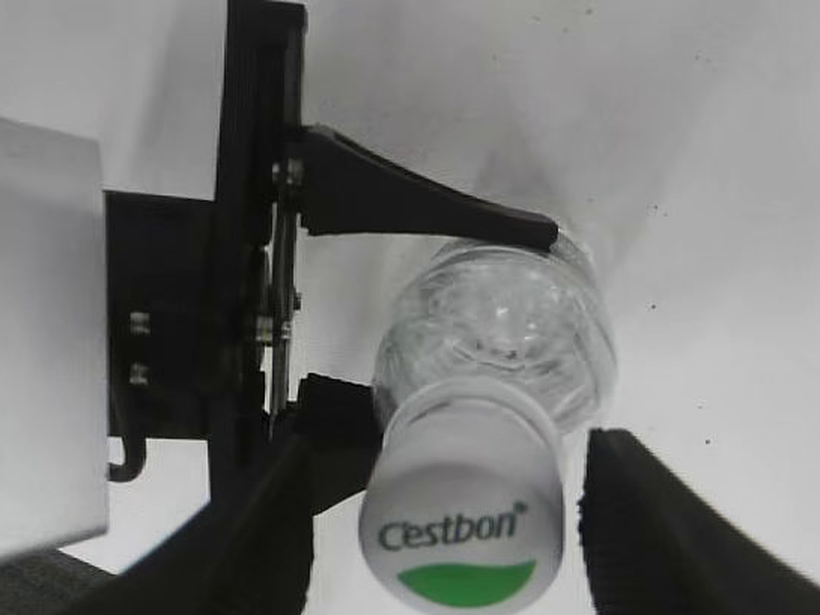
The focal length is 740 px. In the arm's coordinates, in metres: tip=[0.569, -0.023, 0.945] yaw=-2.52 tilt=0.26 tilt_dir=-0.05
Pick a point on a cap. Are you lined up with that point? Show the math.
Cap: at (461, 513)
Where the gripper would land: (449, 487)
Offset right in the picture ≈ 0.005 m
Offset up in the picture ≈ 0.003 m
Picture right, in the arm's axes = (cos(yaw), sin(yaw)) = (cos(-2.52), sin(-2.52)) = (-0.813, -0.582)
Picture up, in the arm's axes = (-sin(yaw), cos(yaw)) = (0.582, -0.813)
Move = offset right * picture right + offset up * picture up = 0.005 * (-0.813, -0.582) + 0.003 * (0.582, -0.813) = (-0.002, -0.005) m
New position = tip + move = (0.569, -0.023) + (-0.002, -0.005) = (0.567, -0.028) m
Distance to move = sqrt((-0.002)^2 + (-0.005)^2) = 0.005 m
Lined up (within 0.02 m)? 0.005 < 0.02, so yes
